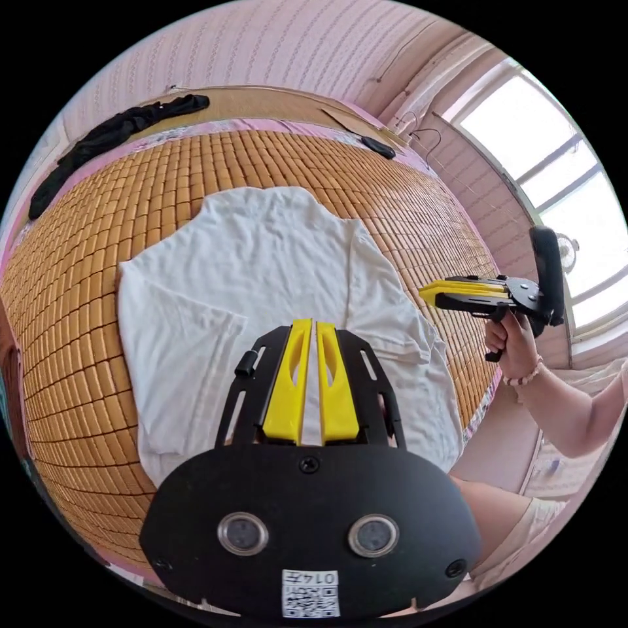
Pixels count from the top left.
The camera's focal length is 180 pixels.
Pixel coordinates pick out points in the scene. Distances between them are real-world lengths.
As the crow flies, the spot at pixel (x=190, y=439) to the spot at pixel (x=211, y=391) is 6.0 centimetres.
The distance from the camera to the spot at pixel (x=386, y=228) is 34.4 centimetres.
Measured from the camera, the spot at pixel (x=216, y=239) is 21.1 centimetres away.
By my estimate, the spot at pixel (x=211, y=391) is 16.6 centimetres from the camera.
Between the spot at pixel (x=190, y=439) and the spot at pixel (x=424, y=262), the one that comes first in depth is the spot at pixel (x=190, y=439).
From where the picture was taken, the spot at pixel (x=236, y=267) is about 21.3 centimetres away.
By my estimate, the spot at pixel (x=239, y=218) is 23.0 centimetres from the camera.
